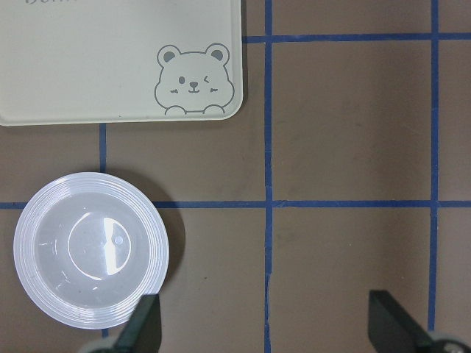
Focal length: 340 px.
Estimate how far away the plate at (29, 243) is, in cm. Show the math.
Actual span ≈ 22.2 cm
Edges: (32, 301), (146, 197)
Apparent span = √((146 - 32)² + (301 - 197)²) = 154 px
Depth = focal length × actual span / apparent span = 340 × 22.2 / 154 = 49.0 cm
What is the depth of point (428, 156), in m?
0.490
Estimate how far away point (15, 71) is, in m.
0.504
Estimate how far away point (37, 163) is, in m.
0.510
